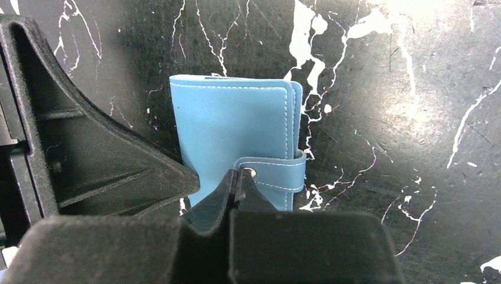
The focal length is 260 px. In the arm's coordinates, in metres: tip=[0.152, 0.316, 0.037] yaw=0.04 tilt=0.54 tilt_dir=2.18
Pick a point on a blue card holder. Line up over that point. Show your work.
Blue card holder: at (237, 113)
Spot straight below the gripper: (249, 156)
Offset right in the picture ≈ -0.002 m
Offset up in the picture ≈ 0.035 m
Picture right, in the arm's axes = (cos(yaw), sin(yaw)) = (cos(0.04), sin(0.04)) = (0.999, 0.040)
Picture up, in the arm's axes = (-sin(yaw), cos(yaw)) = (-0.040, 0.999)
Move = offset right × picture right + offset up × picture up = -0.002 × (0.999, 0.040) + 0.035 × (-0.040, 0.999) = (-0.003, 0.035) m
New position = tip + move = (0.152, 0.316) + (-0.003, 0.035) = (0.149, 0.351) m
Distance to move = √((-0.003)² + 0.035²) = 0.035 m
Lined up to begin with (within 0.02 m)? 0.035 ≥ 0.02, so no
